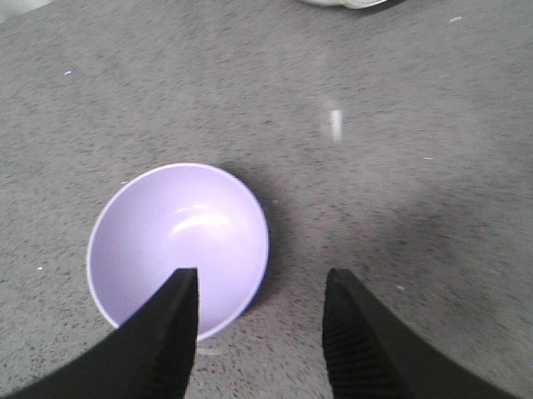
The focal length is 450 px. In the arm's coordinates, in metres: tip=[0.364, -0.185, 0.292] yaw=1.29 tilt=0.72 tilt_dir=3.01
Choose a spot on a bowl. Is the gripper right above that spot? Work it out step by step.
Bowl: pixel (178, 232)
Spot straight below the gripper: (292, 331)
Error right in the image: about -0.092 m
Error up in the image: about 0.076 m
Image right, in the arm's axes = (cos(yaw), sin(yaw)) = (cos(1.29), sin(1.29)) = (0.277, 0.961)
Image up, in the arm's axes = (-sin(yaw), cos(yaw)) = (-0.961, 0.277)
Move = error right * image right + error up * image up = -0.092 * (0.277, 0.961) + 0.076 * (-0.961, 0.277) = (-0.099, -0.067) m
Goal = tip + move = (0.364, -0.185) + (-0.099, -0.067) = (0.265, -0.252) m
Distance to move = sqrt((-0.099)^2 + (-0.067)^2) = 0.120 m
Lined up (within 0.02 m)? 0.120 >= 0.02, so no
